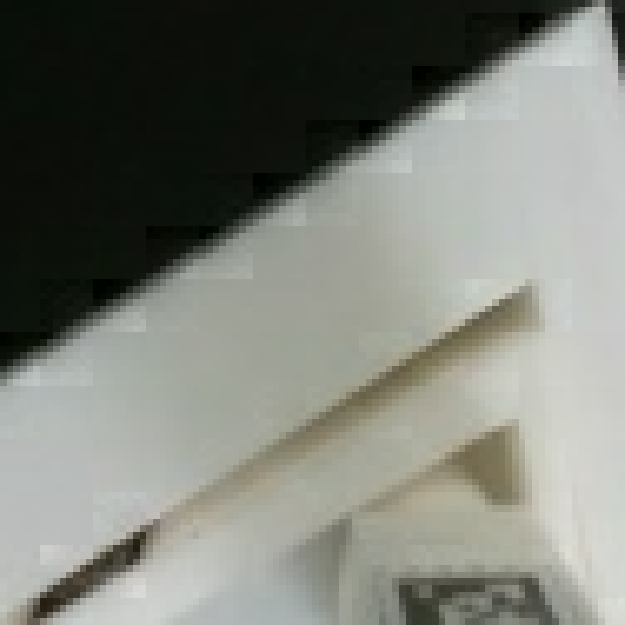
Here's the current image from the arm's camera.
**What's the distance from my viewpoint to the tabletop at x=229, y=355 in centimeters? Tell me briefly.**
Seen from the camera, the tabletop at x=229, y=355 lies at a depth of 17.0 cm.

**Report the depth value at the spot at x=349, y=23. Give it in centimeters. Tell me briefly.**
In camera coordinates, the spot at x=349, y=23 has a depth of 19.5 cm.

**Give me the direct distance from the spot at x=349, y=23 to the tabletop at x=229, y=355. Give it in centimeters. Tell me briefly.**
Going straight from the spot at x=349, y=23 to the tabletop at x=229, y=355 covers 4.7 cm.

**How far back from the lens is the spot at x=69, y=548 in centimeters? Tell me briefly.**
The camera sees the spot at x=69, y=548 at a depth of 17.2 cm.

**Depth of the spot at x=322, y=435 from the viewer in centimeters? Tell me briefly.**
The camera is separated from the spot at x=322, y=435 by 17.1 cm.

**Please estimate how far the spot at x=69, y=548 lies from the spot at x=382, y=375. Give it in centimeters. Tell me briefly.**
The straight-line distance between the spot at x=69, y=548 and the spot at x=382, y=375 is 5.4 cm.

